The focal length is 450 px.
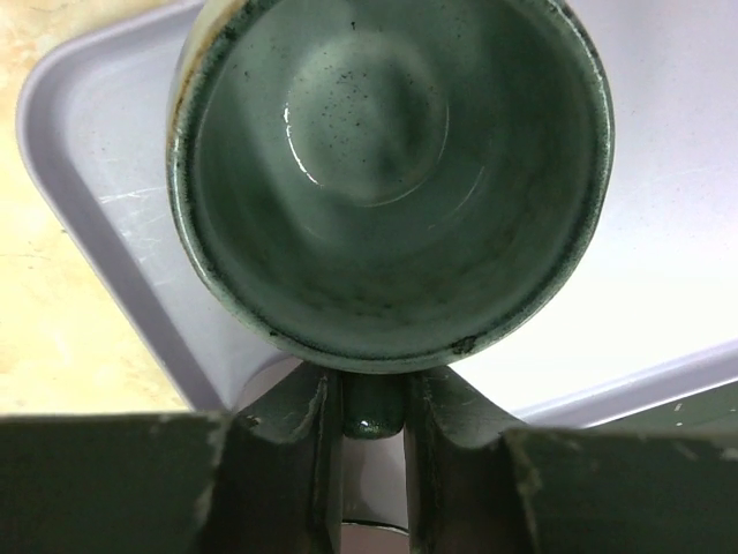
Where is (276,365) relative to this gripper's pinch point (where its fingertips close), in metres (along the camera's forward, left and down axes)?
(0.045, 0.044, 0.019)

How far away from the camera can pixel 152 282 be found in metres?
0.17

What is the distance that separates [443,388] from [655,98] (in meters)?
0.14

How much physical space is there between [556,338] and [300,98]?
15.8 centimetres

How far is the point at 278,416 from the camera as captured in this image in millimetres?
77

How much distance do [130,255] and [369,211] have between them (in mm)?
100

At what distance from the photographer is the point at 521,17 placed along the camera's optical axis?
7.4 cm

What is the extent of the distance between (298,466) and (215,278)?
0.05m

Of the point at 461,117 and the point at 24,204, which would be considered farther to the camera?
the point at 24,204

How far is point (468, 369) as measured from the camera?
0.21 m

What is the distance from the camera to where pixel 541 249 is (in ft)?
0.30

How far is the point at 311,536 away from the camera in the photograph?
67 millimetres

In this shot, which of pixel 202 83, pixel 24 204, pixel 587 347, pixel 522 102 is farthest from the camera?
pixel 587 347

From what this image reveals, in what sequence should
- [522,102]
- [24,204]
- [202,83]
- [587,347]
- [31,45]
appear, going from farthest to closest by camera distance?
1. [587,347]
2. [24,204]
3. [31,45]
4. [522,102]
5. [202,83]

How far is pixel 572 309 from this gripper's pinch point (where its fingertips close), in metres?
0.10

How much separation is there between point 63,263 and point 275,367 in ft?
0.30

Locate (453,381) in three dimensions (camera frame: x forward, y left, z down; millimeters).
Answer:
(96, -17, 22)

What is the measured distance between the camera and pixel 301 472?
47 mm

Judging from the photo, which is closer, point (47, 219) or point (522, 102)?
point (522, 102)

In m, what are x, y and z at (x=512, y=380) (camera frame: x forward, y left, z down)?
(0.216, -0.066, 0.049)

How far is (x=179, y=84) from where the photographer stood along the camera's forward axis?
0.224 feet

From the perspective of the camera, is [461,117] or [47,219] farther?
[47,219]

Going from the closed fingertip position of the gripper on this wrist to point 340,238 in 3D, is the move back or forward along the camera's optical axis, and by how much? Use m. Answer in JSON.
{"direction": "back", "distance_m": 0.032}

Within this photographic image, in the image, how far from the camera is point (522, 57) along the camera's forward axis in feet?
0.29

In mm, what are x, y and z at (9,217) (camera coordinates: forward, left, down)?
(159, 130, -21)

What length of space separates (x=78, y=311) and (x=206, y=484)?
181 mm

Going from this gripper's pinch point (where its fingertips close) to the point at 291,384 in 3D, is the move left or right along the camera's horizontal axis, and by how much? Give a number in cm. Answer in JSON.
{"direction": "left", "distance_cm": 1.8}
